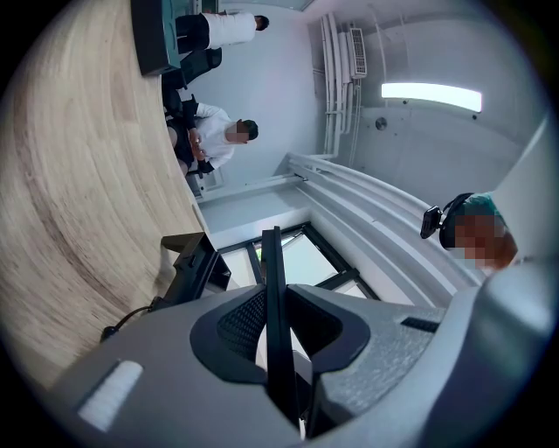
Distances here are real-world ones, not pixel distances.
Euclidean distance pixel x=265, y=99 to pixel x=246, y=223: 197 cm
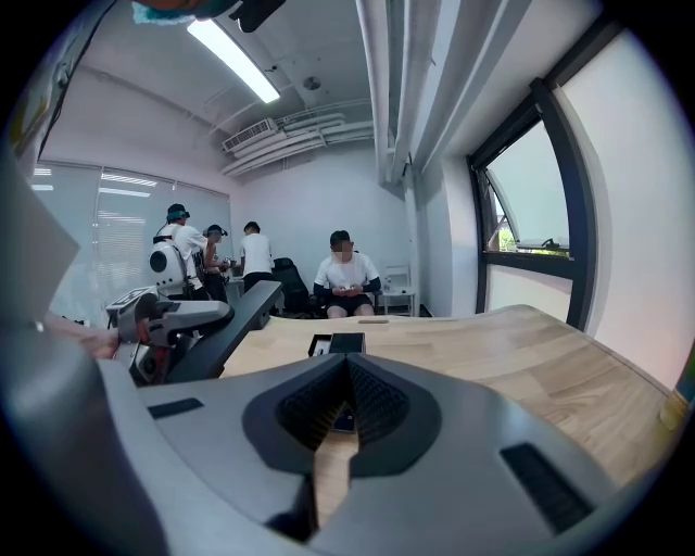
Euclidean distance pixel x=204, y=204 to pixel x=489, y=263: 387 cm
